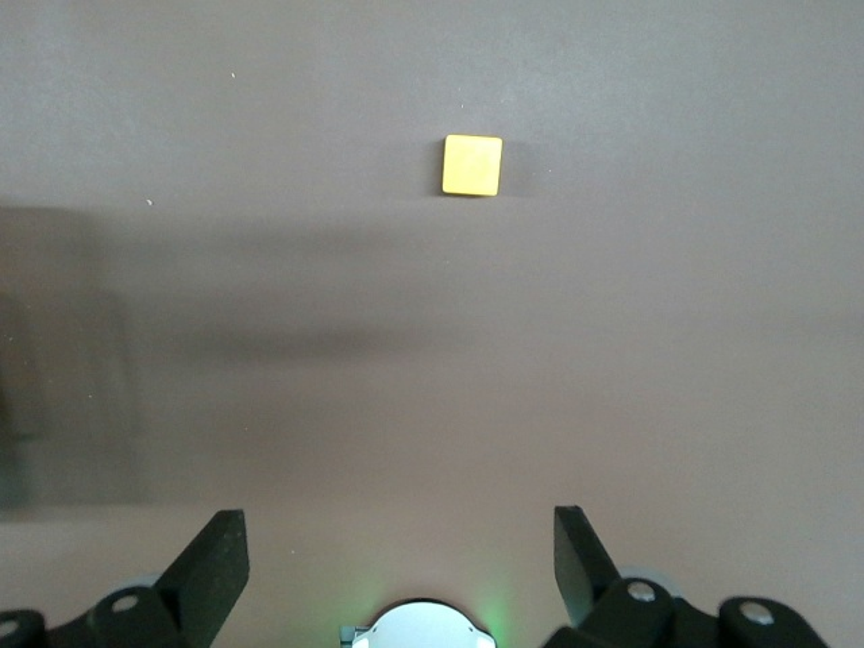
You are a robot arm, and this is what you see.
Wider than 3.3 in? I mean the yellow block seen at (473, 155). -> no
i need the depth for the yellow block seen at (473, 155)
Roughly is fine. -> 46 cm
